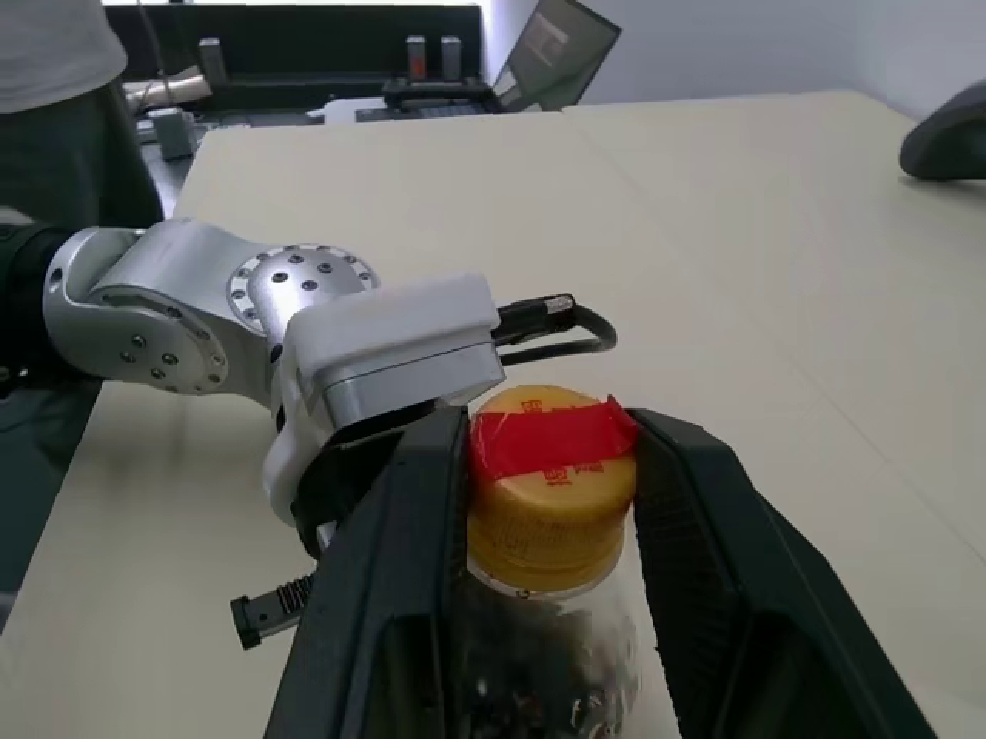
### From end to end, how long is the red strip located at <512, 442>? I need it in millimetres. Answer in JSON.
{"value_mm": 25}

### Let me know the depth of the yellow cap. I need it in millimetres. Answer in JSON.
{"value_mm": 84}

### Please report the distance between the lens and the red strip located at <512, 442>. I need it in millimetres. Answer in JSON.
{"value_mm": 90}

